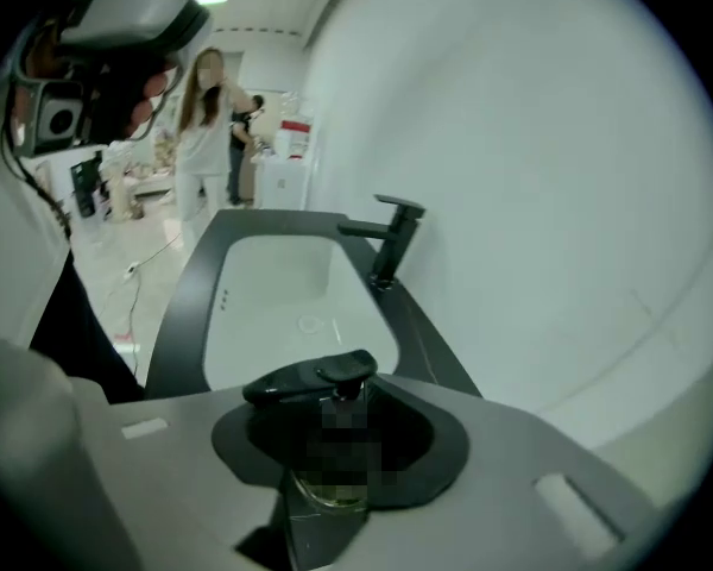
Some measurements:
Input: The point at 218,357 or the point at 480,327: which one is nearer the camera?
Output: The point at 218,357.
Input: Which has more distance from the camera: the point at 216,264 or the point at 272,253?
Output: The point at 272,253.
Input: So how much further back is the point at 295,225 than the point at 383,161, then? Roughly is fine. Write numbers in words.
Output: Seven centimetres.
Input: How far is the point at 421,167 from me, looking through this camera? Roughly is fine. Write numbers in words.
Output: Thirty-four centimetres.
